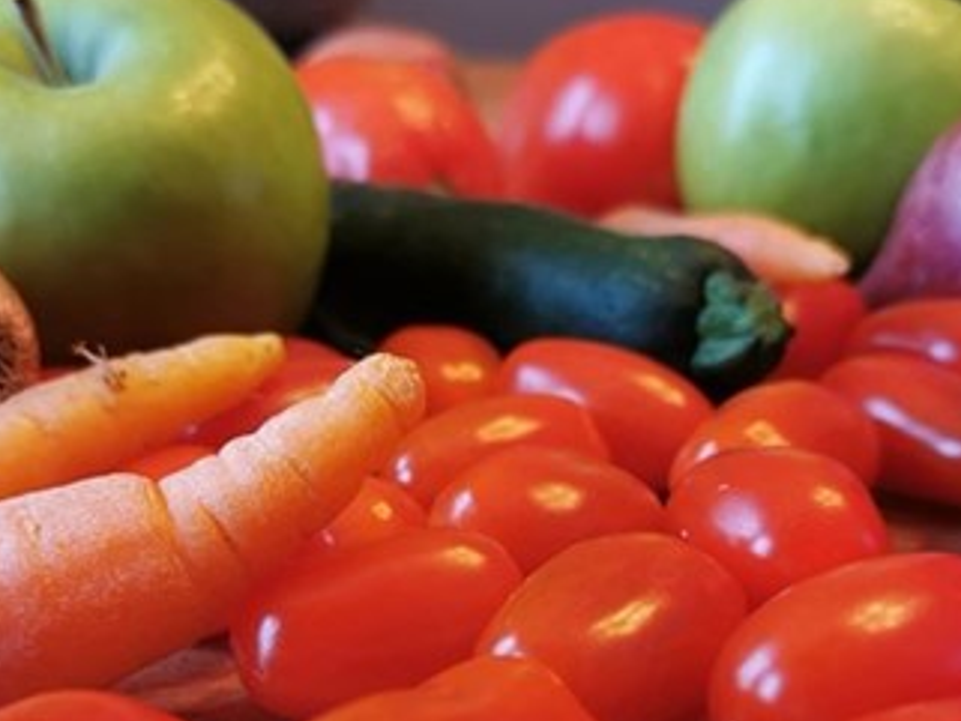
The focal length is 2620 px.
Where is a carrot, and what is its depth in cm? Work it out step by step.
Location: (743, 240)
Edge pixels: (612, 210), (848, 264)
Size in pixels = √((848 - 612)² + (264 - 210)²) = 242 px
Actual size ≈ 4.4 cm
Depth = focal length · actual size / size in pixels = 2620 · 4.4 / 242 = 47.6 cm
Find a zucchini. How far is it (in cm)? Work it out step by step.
Location: (543, 282)
Edge pixels: (327, 252), (788, 330)
Size in pixels = √((788 - 327)² + (330 - 252)²) = 468 px
Actual size ≈ 8.2 cm
Depth = focal length · actual size / size in pixels = 2620 · 8.2 / 468 = 45.9 cm
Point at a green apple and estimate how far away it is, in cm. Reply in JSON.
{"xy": [106, 157], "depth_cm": 41.6}
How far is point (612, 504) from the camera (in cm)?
36.8
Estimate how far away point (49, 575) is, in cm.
34.3
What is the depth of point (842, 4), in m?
0.51
